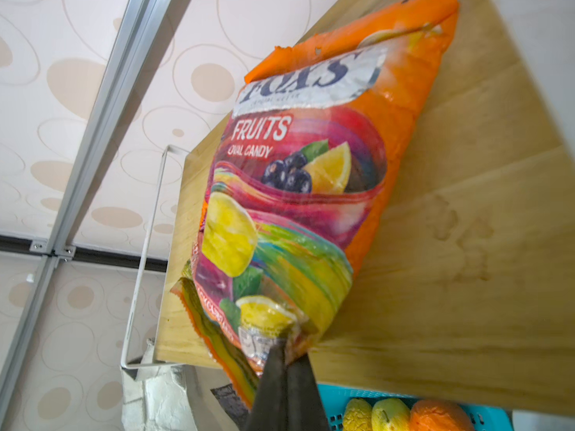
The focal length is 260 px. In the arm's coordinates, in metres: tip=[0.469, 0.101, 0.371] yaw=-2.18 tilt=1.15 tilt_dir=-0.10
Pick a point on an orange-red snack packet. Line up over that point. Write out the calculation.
Orange-red snack packet: at (328, 106)
Going straight down, the gripper lands at: (285, 356)
Offset right in the image ≈ 0.040 m
Offset up in the image ≈ 0.074 m
Image right, in the arm's axes = (cos(yaw), sin(yaw)) = (cos(-2.18), sin(-2.18)) = (-0.572, -0.820)
Image up, in the arm's axes = (-sin(yaw), cos(yaw)) = (0.820, -0.572)
Move = offset right × image right + offset up × image up = 0.040 × (-0.572, -0.820) + 0.074 × (0.820, -0.572) = (0.038, -0.075) m
Goal = tip + move = (0.469, 0.101) + (0.038, -0.075) = (0.507, 0.026) m
Distance to move = √(0.038² + (-0.075)²) = 0.084 m
Lined up to begin with (within 0.02 m)? 0.084 ≥ 0.02, so no
